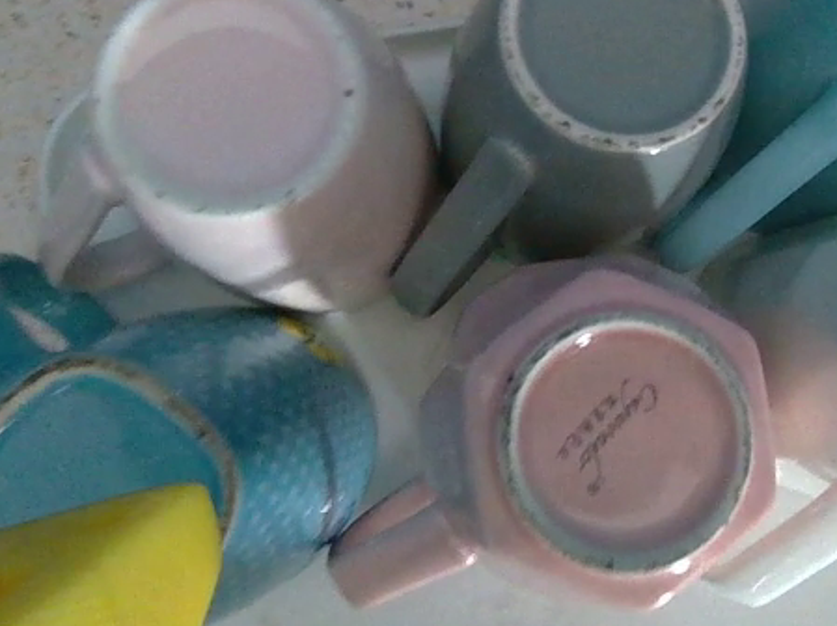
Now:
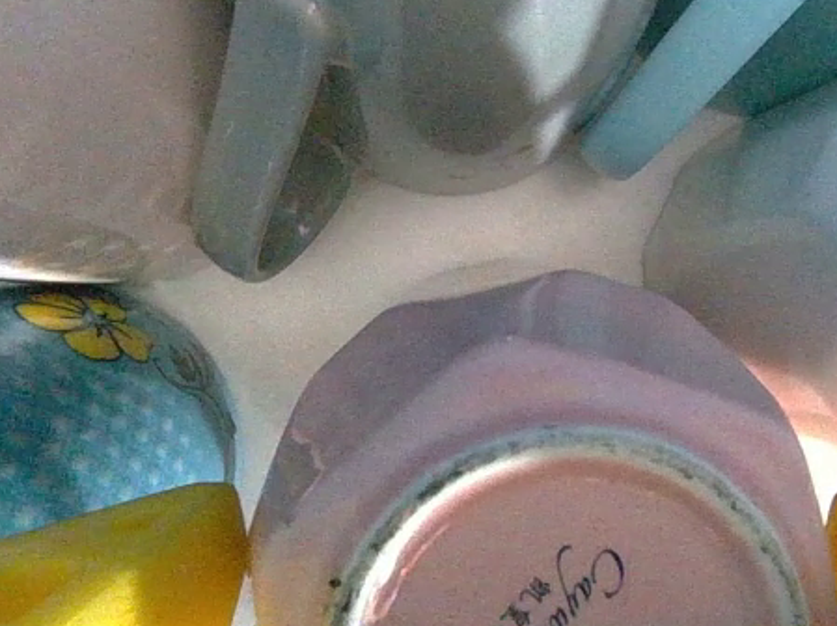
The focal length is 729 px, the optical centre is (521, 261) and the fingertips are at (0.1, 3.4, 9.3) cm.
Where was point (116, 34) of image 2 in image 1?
[401, 173]
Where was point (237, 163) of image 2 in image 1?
[449, 242]
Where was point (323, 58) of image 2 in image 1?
[523, 190]
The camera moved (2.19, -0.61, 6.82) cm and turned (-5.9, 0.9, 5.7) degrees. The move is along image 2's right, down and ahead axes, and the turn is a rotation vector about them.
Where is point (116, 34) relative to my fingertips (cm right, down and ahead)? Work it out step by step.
In image 1: (401, 173)
Lens distortion: small
Without the rotation = (401, 173) rotated by (5.9, -0.9, -5.7) degrees = (375, 109)
Parallax in x = 375 - 116 = 259 px
Pixels from centre = 375 - 521 = -146 px
Depth = (focal length × move right - pixels from centre × move ahead) / parallax = (729 × 2.19 - (-146) × 6.82) / 259 = (1596.51 - (-995.72)) / 259 = 2592.23 / 259 = 10.0 cm
Right of the camera = (x - centre x) × depth / focal length = (116 - 521) × 10.0 / 729 = -5.6 cm
Down from the camera = (y - centre y) × depth / focal length = (34 - 261) × 10.0 / 729 = -3.1 cm
Offset = (right, down, depth) - fingertips = (-5.6, -3.1, 10.0) - (0.1, 3.4, 9.3) = (-5.7, -6.5, 0.7) cm
Between the fingers? no
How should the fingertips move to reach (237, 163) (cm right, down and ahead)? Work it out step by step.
In image 1: (449, 242)
Lens distortion: small
Without the rotation = (449, 242) rotated by (5.9, -0.9, -5.7) degrees = (432, 174)
Parallax in x = 432 - 237 = 195 px
Pixels from centre = 432 - 521 = -89 px
Depth = (focal length × move right - pixels from centre × move ahead) / parallax = (729 × 2.19 - (-89) × 6.82) / 195 = (1596.51 - (-606.98)) / 195 = 2203.49 / 195 = 11.3 cm
Right of the camera = (x - centre x) × depth / focal length = (237 - 521) × 11.3 / 729 = -4.4 cm
Down from the camera = (y - centre y) × depth / focal length = (163 - 261) × 11.3 / 729 = -1.5 cm
Offset = (right, down, depth) - fingertips = (-4.4, -1.5, 11.3) - (0.1, 3.4, 9.3) = (-4.5, -4.9, 2.0) cm
Between the fingers? no
